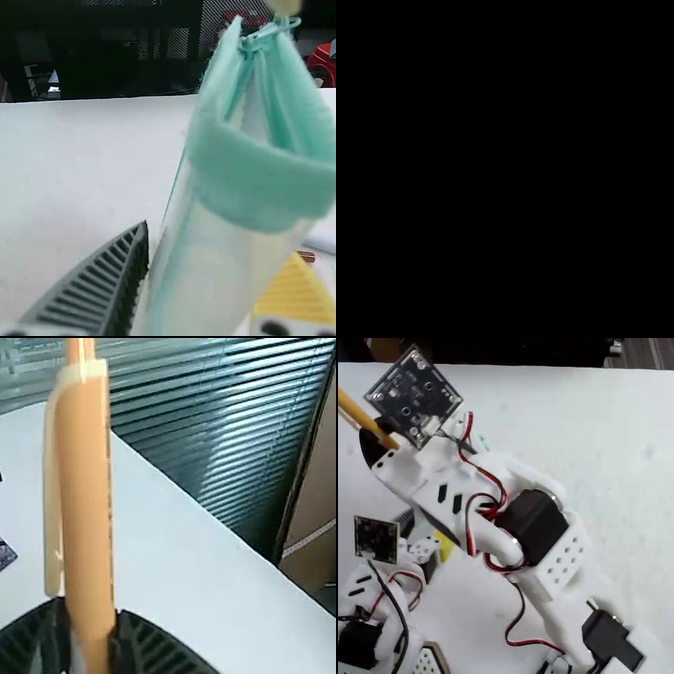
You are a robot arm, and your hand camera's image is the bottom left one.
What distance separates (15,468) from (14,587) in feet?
0.60

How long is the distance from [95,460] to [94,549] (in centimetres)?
2.1

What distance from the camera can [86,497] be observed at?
0.12 meters

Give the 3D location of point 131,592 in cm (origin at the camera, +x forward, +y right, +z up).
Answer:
(52.1, -3.5, -8.4)

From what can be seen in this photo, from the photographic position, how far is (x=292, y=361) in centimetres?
105.2

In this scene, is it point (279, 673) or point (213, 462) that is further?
point (213, 462)

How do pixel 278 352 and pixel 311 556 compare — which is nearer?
pixel 278 352

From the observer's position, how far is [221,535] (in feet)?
1.98

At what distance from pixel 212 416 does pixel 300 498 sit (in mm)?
274

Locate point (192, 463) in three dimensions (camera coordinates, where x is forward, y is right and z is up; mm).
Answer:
(1049, 45, 80)

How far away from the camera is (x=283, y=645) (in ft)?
1.65

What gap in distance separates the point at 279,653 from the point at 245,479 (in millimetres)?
724

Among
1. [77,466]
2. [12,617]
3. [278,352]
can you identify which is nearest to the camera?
[77,466]

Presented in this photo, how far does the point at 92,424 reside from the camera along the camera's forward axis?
122 mm

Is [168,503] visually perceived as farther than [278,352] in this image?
No

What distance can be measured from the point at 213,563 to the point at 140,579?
83 mm

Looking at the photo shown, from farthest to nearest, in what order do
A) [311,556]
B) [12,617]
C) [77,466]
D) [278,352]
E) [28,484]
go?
[311,556] → [278,352] → [28,484] → [12,617] → [77,466]

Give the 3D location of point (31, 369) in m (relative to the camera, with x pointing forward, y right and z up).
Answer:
(0.725, -0.183, 0.183)

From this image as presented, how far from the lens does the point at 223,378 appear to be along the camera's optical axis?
0.97 metres

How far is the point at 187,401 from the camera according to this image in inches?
37.22

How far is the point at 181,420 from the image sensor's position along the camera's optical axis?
965 millimetres

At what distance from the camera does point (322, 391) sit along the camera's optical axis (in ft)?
3.39
